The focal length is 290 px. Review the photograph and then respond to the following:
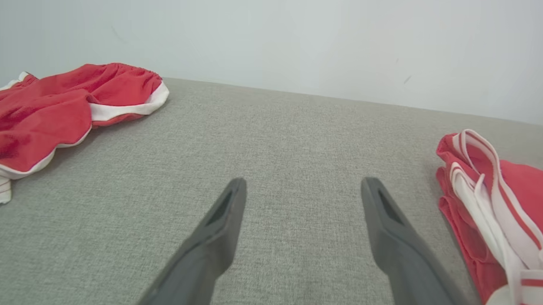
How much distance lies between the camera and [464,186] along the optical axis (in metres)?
0.206

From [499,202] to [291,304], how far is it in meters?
0.167

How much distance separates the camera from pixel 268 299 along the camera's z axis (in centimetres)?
16.5

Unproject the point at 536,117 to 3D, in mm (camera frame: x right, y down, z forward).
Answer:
(606, -85, 584)

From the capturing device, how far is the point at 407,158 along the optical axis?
0.934ft

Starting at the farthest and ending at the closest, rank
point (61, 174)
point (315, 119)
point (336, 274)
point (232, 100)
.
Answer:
point (232, 100), point (315, 119), point (61, 174), point (336, 274)

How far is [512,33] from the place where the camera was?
0.516 meters

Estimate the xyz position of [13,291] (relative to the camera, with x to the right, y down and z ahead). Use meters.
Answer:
(-0.150, 0.081, 0.167)

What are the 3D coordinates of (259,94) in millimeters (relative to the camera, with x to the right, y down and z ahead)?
(-14, -82, 418)

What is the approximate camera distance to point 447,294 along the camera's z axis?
0.188ft

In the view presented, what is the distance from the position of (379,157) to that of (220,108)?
0.200 m

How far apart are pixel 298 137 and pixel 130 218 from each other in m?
0.175

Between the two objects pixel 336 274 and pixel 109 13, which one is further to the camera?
pixel 109 13

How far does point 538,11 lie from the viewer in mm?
492

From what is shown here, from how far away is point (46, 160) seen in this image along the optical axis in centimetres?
24.1

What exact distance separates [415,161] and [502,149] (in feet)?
0.470

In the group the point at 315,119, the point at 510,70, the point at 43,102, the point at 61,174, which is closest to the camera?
the point at 61,174

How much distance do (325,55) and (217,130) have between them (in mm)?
356

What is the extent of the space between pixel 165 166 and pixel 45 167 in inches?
3.95

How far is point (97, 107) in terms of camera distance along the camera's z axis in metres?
0.297

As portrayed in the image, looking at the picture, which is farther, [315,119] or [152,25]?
[152,25]

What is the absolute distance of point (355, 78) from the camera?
1.941 ft
